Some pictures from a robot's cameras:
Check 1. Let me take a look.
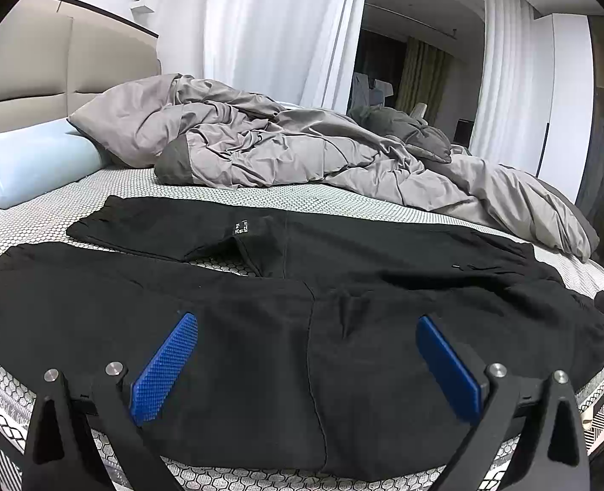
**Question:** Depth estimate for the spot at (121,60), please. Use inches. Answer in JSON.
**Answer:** {"value_in": 33.7}

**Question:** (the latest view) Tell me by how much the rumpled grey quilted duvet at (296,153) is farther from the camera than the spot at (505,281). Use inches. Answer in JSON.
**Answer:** {"value_in": 19.5}

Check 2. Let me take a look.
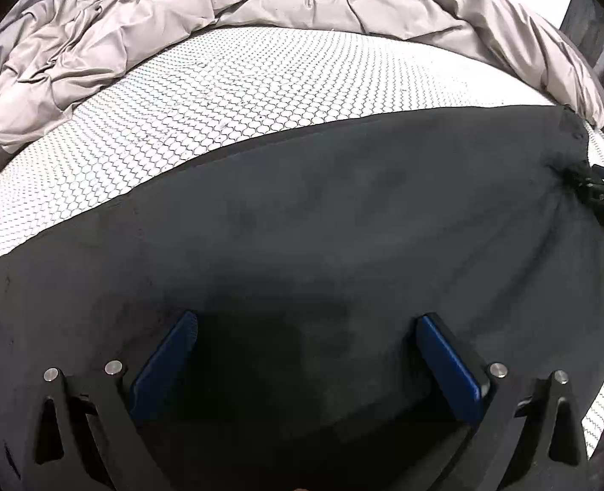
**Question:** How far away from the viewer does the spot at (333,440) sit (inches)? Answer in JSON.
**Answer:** {"value_in": 3.7}

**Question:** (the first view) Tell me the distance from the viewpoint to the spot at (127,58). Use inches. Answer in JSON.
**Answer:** {"value_in": 35.2}

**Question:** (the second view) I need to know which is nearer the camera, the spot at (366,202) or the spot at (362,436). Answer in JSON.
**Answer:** {"value": "spot at (362,436)"}

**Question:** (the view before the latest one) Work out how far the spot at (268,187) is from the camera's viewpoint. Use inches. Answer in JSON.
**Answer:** {"value_in": 29.2}

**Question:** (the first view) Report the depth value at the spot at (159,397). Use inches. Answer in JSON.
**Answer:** {"value_in": 2.8}

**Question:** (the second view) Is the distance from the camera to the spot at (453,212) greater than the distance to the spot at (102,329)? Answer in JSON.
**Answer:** {"value": true}

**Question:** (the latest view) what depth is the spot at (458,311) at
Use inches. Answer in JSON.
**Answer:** {"value_in": 5.0}

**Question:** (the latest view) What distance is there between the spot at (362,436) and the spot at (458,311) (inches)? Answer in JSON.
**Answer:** {"value_in": 3.3}

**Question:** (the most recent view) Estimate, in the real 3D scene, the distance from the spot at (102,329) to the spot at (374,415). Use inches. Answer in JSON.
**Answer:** {"value_in": 6.1}

